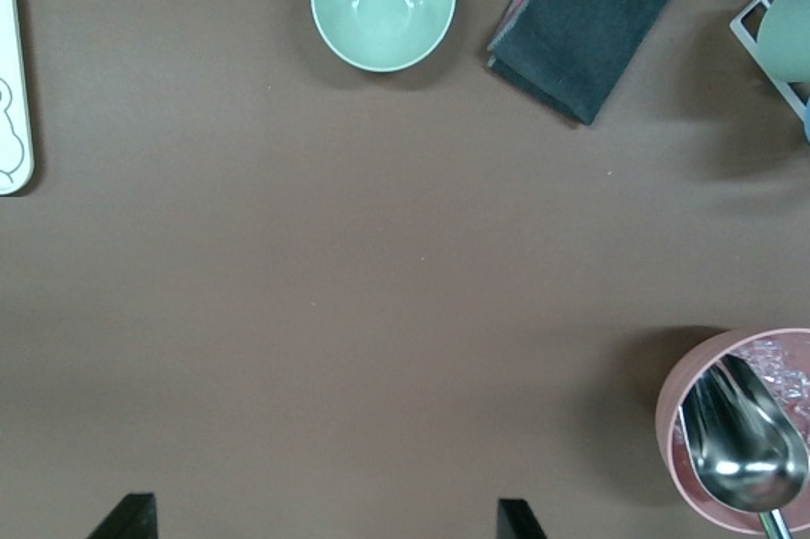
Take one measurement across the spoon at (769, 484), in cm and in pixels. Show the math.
Physical size ≈ 7.8 cm
Endpoints: (737, 509), (809, 455)
Apparent size = √((809 - 737)² + (509 - 455)²) = 90 px
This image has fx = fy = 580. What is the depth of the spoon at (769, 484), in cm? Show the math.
Depth = focal length · physical size / apparent size = 580 · 7.8 / 90 = 50.3 cm
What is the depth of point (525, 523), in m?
0.13
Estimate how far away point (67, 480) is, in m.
0.63
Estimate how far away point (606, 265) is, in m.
0.57
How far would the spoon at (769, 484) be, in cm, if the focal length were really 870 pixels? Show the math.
Depth = focal length · physical size / apparent size = 870 · 7.8 / 90 = 75.4 cm
